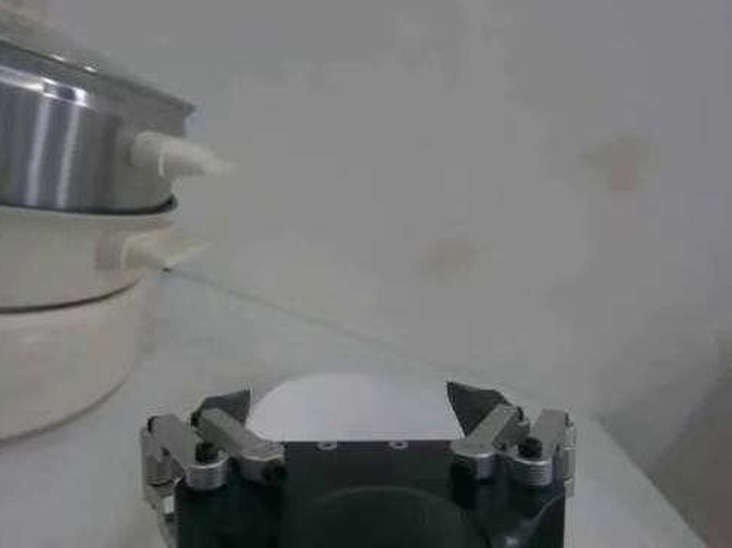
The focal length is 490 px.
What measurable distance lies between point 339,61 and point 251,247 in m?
0.265

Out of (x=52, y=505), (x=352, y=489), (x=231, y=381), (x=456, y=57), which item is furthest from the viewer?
(x=456, y=57)

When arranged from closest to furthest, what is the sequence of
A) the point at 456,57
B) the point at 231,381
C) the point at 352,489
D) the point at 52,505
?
the point at 352,489
the point at 52,505
the point at 231,381
the point at 456,57

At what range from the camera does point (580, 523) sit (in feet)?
1.268

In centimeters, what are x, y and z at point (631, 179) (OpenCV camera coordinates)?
(32.6, -11.7, 63.2)

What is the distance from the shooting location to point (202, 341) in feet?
1.627

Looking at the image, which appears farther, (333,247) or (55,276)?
(333,247)

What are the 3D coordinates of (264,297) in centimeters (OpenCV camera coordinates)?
(-14.1, 3.2, 67.2)

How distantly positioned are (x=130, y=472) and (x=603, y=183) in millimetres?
605

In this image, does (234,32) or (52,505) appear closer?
(52,505)

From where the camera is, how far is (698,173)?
62.8 centimetres

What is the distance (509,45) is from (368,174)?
0.742 feet

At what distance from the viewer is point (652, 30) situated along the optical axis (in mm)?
600

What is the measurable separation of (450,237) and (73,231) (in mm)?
481

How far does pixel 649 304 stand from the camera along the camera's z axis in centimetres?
66.1

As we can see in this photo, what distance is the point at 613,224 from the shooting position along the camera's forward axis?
643 millimetres

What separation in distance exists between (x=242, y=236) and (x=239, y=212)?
32 mm

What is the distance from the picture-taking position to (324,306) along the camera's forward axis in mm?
674

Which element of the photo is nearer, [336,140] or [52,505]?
[52,505]

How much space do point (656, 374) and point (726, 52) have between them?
399mm

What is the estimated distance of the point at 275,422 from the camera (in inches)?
14.63

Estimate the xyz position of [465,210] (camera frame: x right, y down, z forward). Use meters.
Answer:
(0.127, -0.081, 0.645)

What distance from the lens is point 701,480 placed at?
706 mm
